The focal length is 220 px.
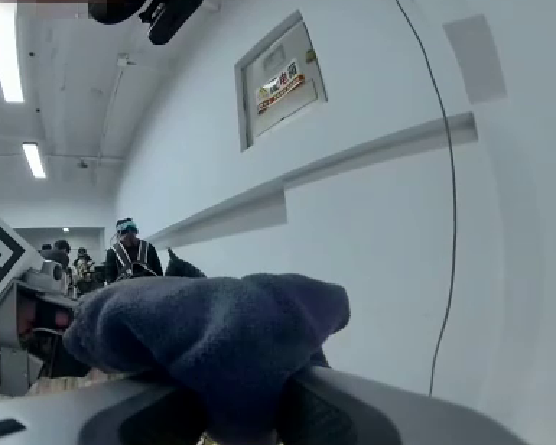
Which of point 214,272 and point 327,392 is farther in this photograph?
point 214,272

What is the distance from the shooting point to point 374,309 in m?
0.62

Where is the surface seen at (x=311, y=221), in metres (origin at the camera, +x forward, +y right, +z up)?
(0.802, 0.121, 0.003)

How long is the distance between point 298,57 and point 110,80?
2.21 m

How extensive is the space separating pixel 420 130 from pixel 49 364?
0.84 metres

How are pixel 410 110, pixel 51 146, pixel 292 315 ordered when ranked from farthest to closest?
pixel 51 146
pixel 410 110
pixel 292 315

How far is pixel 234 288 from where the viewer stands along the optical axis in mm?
87

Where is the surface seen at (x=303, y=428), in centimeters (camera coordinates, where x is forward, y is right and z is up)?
(6.3, 1.3, -7.8)

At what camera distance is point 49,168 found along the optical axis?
251.4cm

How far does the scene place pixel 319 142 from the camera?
728mm

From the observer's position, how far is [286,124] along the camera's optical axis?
32.58 inches

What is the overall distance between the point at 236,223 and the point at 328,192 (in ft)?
2.15

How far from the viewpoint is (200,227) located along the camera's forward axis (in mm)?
1543

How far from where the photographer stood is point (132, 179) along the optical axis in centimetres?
255.0

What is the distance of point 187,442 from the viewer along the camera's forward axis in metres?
0.06

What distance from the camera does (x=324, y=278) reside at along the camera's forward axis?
0.75 meters

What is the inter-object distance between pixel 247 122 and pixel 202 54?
2.954 feet

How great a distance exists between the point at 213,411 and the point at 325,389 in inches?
1.81

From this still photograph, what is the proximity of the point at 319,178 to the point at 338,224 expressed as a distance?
0.587 feet

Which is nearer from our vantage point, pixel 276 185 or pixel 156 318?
pixel 156 318

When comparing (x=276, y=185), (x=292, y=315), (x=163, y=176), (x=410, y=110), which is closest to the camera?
(x=292, y=315)

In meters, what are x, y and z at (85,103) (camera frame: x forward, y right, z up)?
(1.888, -2.190, 1.543)

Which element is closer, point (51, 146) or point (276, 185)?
point (276, 185)
